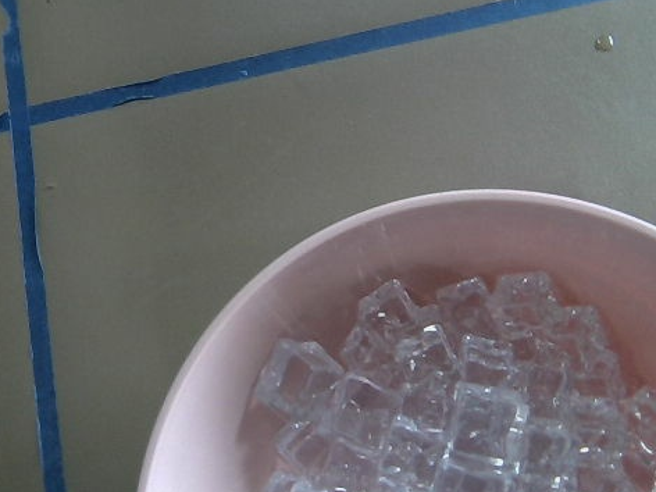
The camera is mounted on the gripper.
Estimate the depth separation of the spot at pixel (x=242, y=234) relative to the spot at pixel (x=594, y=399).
6.0 centimetres
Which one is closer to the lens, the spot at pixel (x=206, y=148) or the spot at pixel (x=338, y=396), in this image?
the spot at pixel (x=338, y=396)
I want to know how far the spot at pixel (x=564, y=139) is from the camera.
28.8 centimetres
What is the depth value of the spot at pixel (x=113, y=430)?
29.0 centimetres
